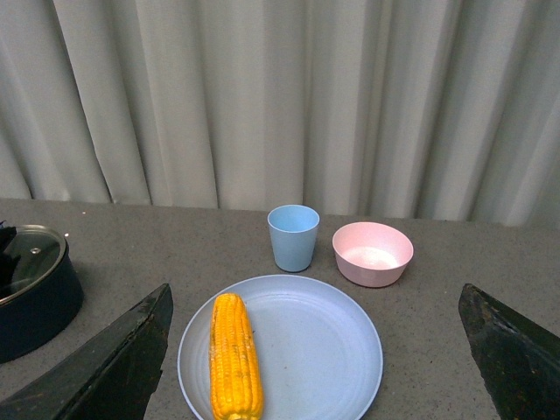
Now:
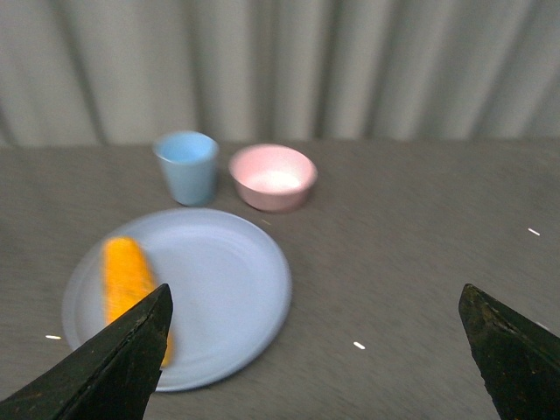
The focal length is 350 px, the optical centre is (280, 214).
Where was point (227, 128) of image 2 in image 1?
[329, 202]
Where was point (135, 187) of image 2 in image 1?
[242, 249]
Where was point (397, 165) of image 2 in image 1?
[505, 253]
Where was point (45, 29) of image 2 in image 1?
[195, 117]
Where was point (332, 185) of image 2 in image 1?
[431, 266]
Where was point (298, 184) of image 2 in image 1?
[395, 261]
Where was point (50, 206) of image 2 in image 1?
[172, 258]
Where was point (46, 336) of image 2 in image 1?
hidden
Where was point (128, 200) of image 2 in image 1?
[235, 260]
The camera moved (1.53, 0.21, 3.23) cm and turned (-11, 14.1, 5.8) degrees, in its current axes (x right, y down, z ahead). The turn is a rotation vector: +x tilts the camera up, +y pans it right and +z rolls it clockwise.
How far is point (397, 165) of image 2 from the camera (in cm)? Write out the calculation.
In image 1: (505, 253)
Lens distortion: small
Corrected for the turn = (505, 253) rotated by (11, -14.1, -5.8) degrees = (398, 168)
Parallax in y = 168 - 165 = 3 px, too small to triangulate
Estimated depth ≈ 62.7 cm
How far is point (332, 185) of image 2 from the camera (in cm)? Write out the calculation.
In image 1: (431, 266)
Lens distortion: small
Corrected for the turn = (431, 266) rotated by (11, -14.1, -5.8) degrees = (337, 187)
Parallax in x = 337 - 332 = 5 px, too small to triangulate
Estimated depth ≈ 56.7 cm
